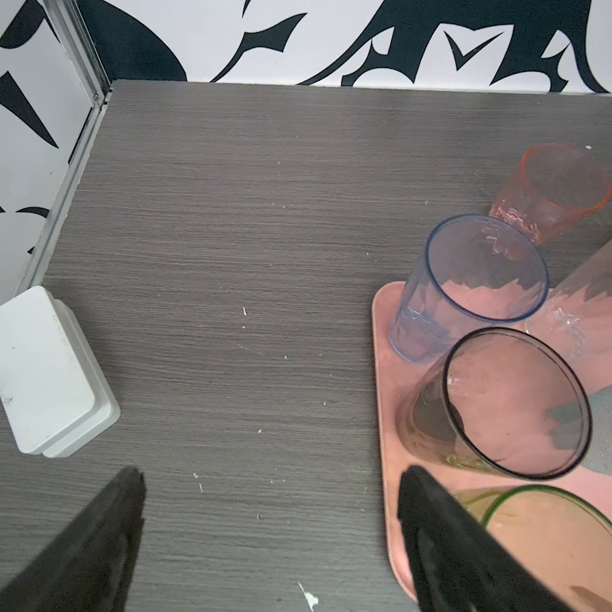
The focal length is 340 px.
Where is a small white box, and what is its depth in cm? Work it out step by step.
Pixel: (57, 396)
Opposite edges: (8, 301), (78, 448)
Size in the image = √((78 − 8)² + (448 − 301)²) = 163 px
Real size ≈ 14.9 cm
Distance = focal length × real size / size in the image = 340 × 14.9 / 163 = 31.1 cm
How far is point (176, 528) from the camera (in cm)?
30.0
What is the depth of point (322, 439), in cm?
32.7
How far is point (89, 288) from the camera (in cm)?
40.2
